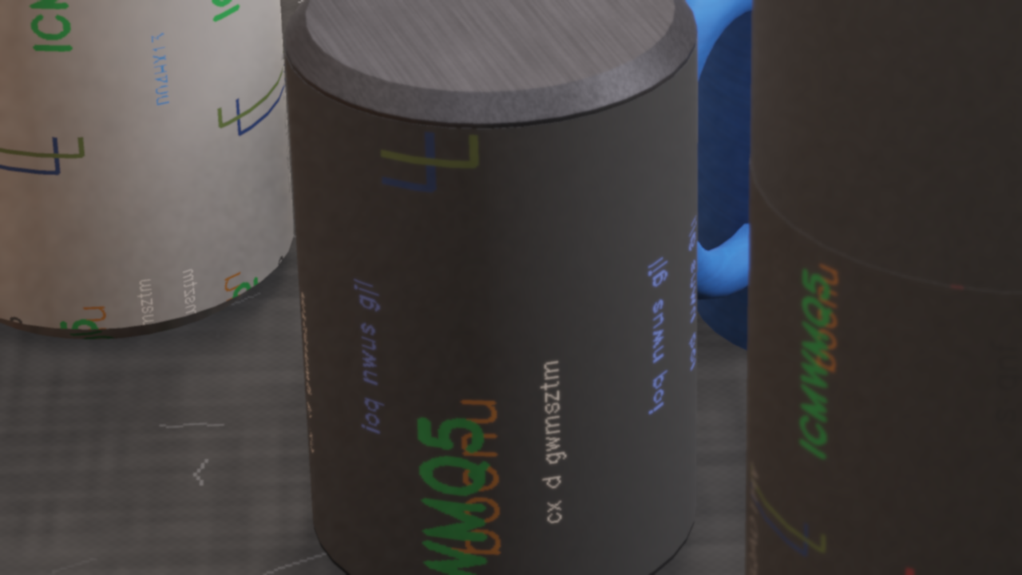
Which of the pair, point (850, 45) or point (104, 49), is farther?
point (104, 49)

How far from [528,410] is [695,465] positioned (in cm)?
5.7

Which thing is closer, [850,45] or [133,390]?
[850,45]

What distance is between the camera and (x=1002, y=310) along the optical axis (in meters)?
0.472

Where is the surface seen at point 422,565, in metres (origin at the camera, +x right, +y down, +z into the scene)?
(-0.016, 0.051, 0.662)

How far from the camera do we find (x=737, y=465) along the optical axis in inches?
28.13

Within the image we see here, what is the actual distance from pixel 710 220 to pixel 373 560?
12.4cm

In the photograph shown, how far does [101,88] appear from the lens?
728 millimetres

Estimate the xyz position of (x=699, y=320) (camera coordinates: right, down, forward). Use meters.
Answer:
(0.040, 0.007, 0.765)

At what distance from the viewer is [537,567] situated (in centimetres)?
65.9

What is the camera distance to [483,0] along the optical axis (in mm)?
647

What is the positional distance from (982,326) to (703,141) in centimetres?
27.3

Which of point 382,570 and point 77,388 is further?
point 77,388

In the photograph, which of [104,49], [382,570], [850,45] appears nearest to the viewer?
[850,45]

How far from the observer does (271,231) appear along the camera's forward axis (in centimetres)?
77.1

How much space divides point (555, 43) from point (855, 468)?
0.157 meters

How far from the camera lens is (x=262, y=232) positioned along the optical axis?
767 millimetres

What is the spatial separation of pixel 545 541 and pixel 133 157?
13.7 centimetres

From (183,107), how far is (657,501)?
14.0 cm

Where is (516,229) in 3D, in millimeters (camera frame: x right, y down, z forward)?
(1, -10, 624)

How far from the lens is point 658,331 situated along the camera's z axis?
650mm

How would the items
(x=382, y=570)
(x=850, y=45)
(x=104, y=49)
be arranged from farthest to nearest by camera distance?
(x=104, y=49), (x=382, y=570), (x=850, y=45)

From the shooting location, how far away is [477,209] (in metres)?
0.622
